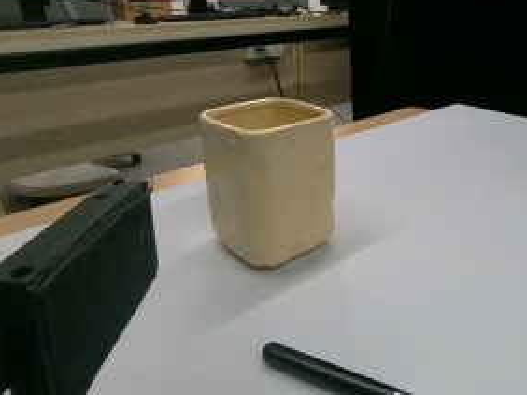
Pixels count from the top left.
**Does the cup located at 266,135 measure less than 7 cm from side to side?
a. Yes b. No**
b

